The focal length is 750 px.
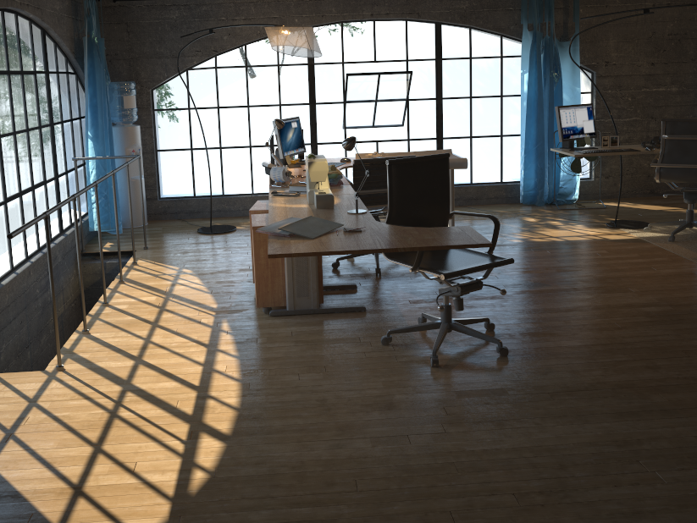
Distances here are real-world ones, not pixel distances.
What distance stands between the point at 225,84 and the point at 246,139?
219cm

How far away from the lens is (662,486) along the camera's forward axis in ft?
9.12

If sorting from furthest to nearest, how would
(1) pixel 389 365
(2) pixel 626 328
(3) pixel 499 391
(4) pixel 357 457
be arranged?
(2) pixel 626 328, (1) pixel 389 365, (3) pixel 499 391, (4) pixel 357 457

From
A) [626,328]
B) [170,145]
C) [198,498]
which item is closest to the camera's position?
[198,498]

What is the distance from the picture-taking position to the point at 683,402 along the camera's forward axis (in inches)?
135

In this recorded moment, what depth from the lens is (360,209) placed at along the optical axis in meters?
4.07

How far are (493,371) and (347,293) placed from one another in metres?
1.55

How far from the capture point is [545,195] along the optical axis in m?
7.99

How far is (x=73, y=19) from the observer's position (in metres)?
6.52

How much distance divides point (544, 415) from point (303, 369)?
3.94 ft

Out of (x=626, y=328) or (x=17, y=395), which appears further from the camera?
(x=626, y=328)

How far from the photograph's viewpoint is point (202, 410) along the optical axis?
11.2 feet

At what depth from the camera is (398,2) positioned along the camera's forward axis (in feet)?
24.8

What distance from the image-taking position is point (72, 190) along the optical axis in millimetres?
21030

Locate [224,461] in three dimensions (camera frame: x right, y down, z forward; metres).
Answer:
(-0.48, 0.78, 2.99)

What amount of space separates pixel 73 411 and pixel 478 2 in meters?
5.98

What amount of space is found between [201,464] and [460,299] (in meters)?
1.66

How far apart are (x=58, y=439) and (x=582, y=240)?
183 inches

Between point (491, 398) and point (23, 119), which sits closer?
point (491, 398)

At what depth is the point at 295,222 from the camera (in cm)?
360

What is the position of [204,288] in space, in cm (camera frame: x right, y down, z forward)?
(-103, 19, 533)

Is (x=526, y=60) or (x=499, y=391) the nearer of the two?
(x=499, y=391)

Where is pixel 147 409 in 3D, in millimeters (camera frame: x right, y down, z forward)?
(-916, 670, 3451)
